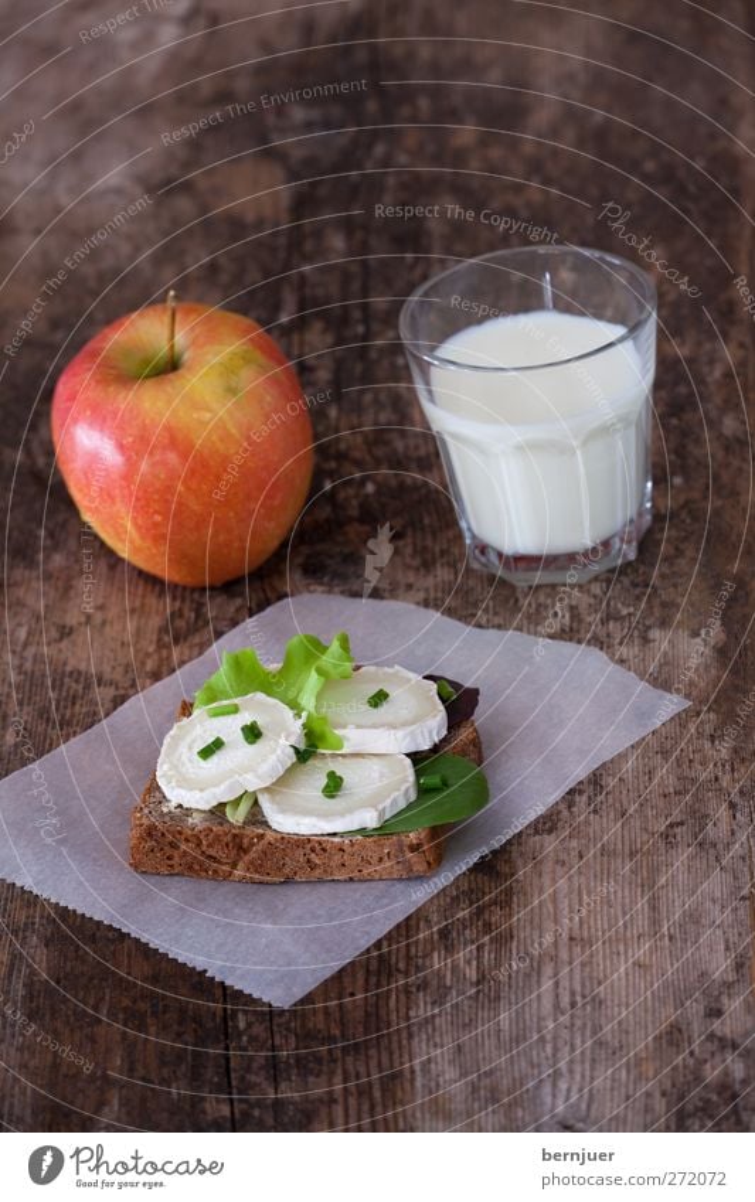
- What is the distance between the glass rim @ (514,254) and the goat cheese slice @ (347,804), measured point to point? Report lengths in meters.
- About 0.225 m.
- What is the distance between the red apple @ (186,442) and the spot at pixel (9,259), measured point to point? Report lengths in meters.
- About 0.277 m.
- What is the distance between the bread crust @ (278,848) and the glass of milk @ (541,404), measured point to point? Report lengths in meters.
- About 0.173 m.
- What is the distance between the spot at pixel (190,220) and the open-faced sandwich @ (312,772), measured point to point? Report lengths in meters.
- About 0.407 m.
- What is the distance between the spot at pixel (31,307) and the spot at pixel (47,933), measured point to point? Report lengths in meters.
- About 0.370 m.
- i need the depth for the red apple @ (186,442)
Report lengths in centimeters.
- About 72.0 cm.
